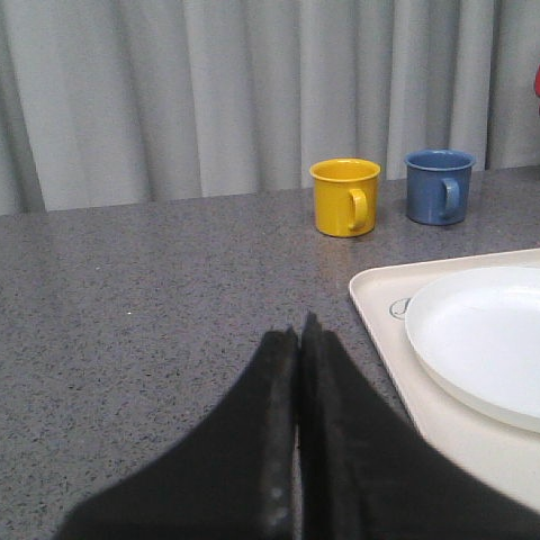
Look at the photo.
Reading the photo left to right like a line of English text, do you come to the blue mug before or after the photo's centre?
after
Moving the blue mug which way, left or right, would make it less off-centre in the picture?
left
